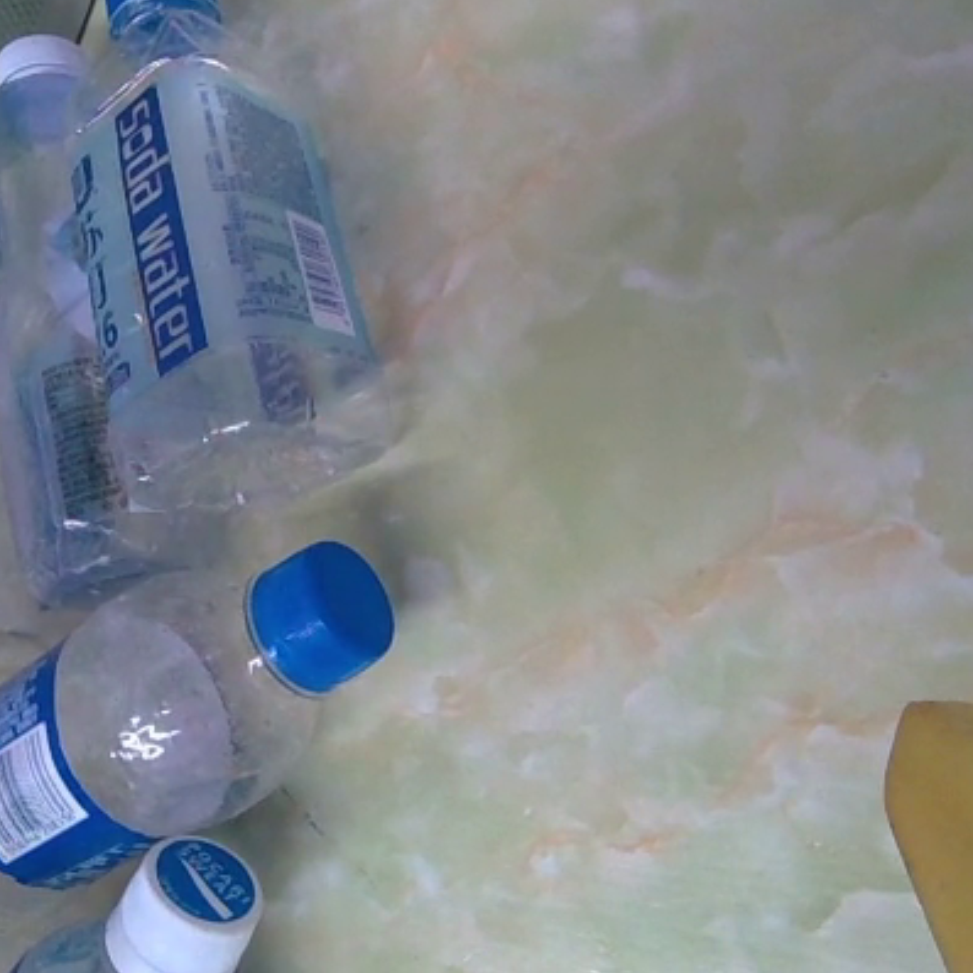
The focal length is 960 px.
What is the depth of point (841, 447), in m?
0.18
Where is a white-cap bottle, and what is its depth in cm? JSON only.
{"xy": [185, 915], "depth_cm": 20.6}
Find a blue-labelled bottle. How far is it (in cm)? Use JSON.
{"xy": [246, 393], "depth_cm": 20.8}
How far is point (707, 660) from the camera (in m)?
0.19
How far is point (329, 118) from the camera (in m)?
0.28
